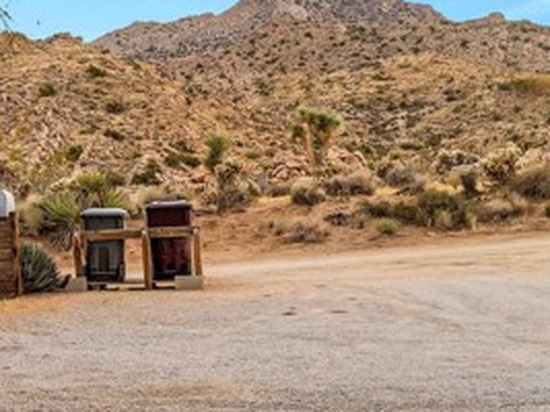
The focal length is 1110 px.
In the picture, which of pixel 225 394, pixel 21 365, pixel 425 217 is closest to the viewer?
pixel 225 394

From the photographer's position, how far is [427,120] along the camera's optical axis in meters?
59.5

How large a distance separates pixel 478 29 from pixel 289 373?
75.3 metres

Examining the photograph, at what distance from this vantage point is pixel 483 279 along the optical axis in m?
18.1

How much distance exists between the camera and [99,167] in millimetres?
44486

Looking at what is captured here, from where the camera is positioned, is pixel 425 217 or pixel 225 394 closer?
pixel 225 394

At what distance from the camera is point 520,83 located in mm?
60606

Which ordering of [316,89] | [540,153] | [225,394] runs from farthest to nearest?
[316,89] → [540,153] → [225,394]

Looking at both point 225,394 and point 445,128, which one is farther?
point 445,128

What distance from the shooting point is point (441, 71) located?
226 feet

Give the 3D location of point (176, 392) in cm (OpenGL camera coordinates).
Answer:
(-72, -136, -799)

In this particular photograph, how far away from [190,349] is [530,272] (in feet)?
32.1

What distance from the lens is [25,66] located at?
56.6m

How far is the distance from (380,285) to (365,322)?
429cm

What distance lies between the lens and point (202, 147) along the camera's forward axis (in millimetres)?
49822

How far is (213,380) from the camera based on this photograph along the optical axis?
862cm

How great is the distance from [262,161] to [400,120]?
14.8 m

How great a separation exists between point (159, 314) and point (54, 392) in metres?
6.11

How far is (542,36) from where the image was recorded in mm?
79681

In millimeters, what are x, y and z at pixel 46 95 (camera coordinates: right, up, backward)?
(-10810, 5212, -52205)

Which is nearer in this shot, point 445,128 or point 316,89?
point 445,128

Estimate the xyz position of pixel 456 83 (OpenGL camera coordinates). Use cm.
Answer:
(1039, 702, -6529)

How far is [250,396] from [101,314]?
6631 millimetres
